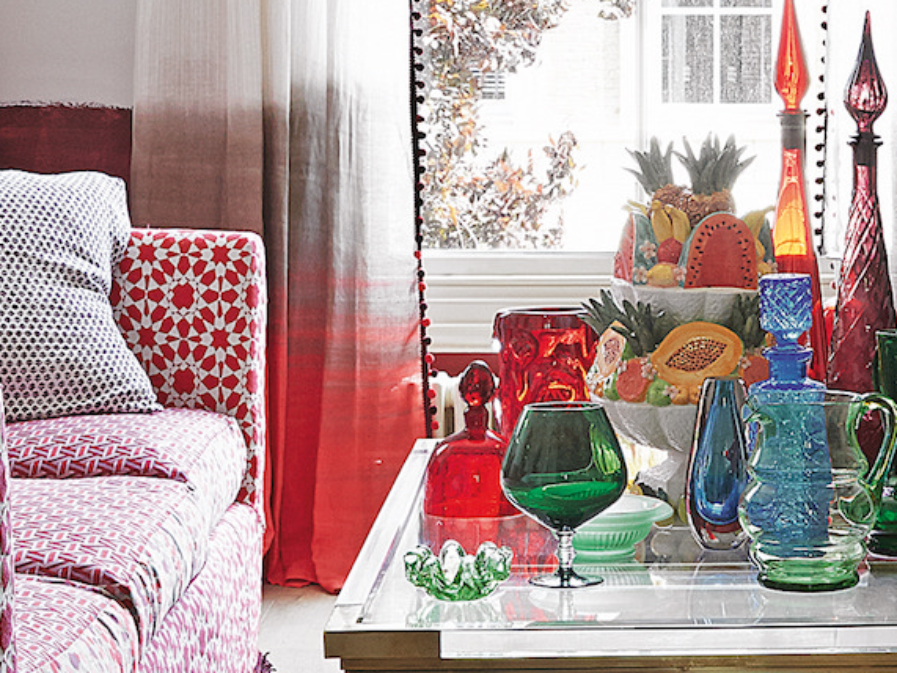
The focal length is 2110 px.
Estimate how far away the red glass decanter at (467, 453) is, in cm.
266.4
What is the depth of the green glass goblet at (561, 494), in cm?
239.8
